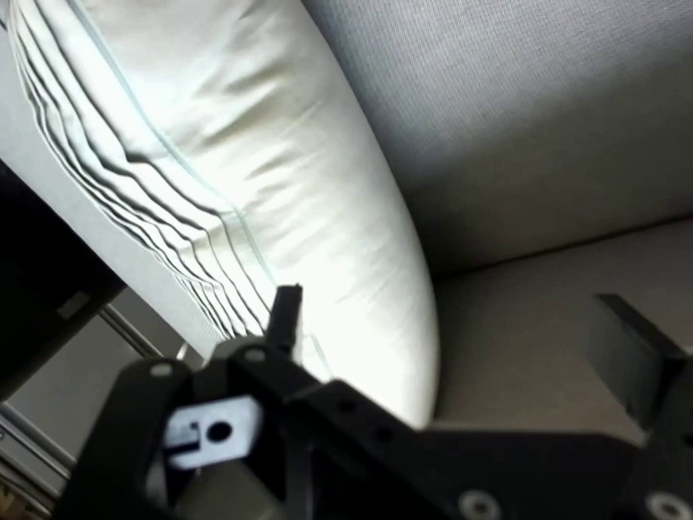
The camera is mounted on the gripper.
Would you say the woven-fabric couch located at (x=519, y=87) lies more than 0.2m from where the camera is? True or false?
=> True.
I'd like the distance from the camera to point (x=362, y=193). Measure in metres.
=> 0.320
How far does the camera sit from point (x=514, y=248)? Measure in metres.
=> 0.443
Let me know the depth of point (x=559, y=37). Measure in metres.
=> 0.317
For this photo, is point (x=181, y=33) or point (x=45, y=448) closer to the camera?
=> point (x=181, y=33)
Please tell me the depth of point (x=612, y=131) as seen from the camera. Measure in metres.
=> 0.341
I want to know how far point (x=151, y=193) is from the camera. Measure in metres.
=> 0.264
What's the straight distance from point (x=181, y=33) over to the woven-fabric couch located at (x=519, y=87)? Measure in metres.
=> 0.218
